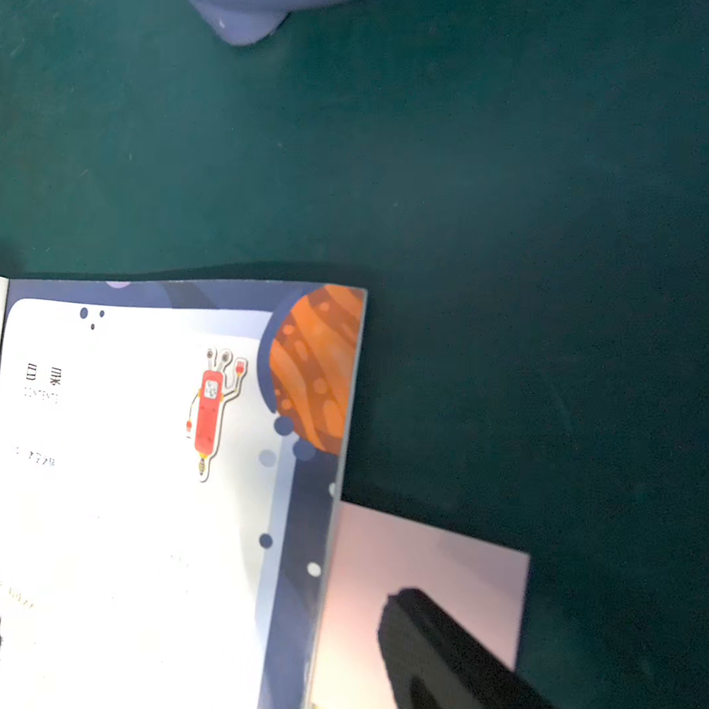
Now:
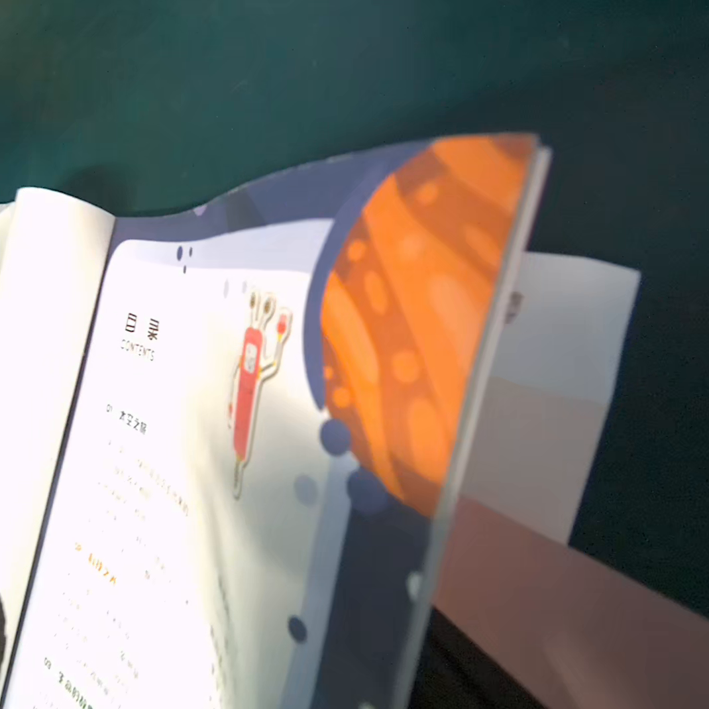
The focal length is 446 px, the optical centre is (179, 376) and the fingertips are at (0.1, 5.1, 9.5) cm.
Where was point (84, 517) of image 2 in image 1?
[4, 551]
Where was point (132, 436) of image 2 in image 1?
[43, 471]
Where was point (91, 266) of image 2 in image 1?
out of view
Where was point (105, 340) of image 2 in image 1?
[8, 390]
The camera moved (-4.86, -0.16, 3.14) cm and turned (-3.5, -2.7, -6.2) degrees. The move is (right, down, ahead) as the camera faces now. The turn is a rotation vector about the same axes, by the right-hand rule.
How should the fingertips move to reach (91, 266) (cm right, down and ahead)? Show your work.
Match in image 1: out of view, so can't triangulate
Estimated depth ≈ 20.0 cm
Right of the camera ≈ -4.0 cm
Down from the camera ≈ -4.6 cm
Offset = (right, down, depth) - fingertips = (-4.0, -4.6, 20.0) - (0.1, 5.1, 9.5) = (-4.1, -9.7, 10.5) cm
Between the fingers? no
